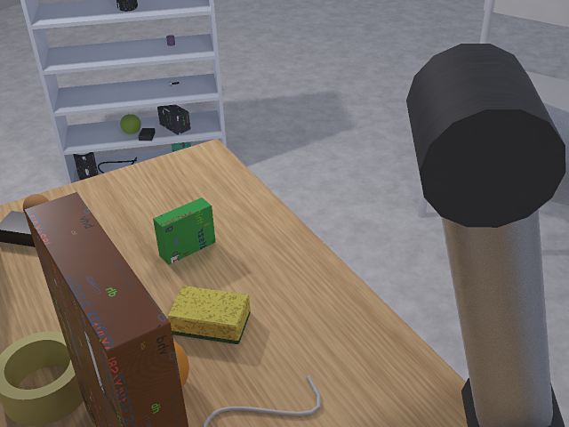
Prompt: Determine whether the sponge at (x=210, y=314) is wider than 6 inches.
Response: Nope.

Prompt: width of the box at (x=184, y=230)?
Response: Probably around 3.5 inches.

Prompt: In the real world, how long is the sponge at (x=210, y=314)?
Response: around 4.0 inches

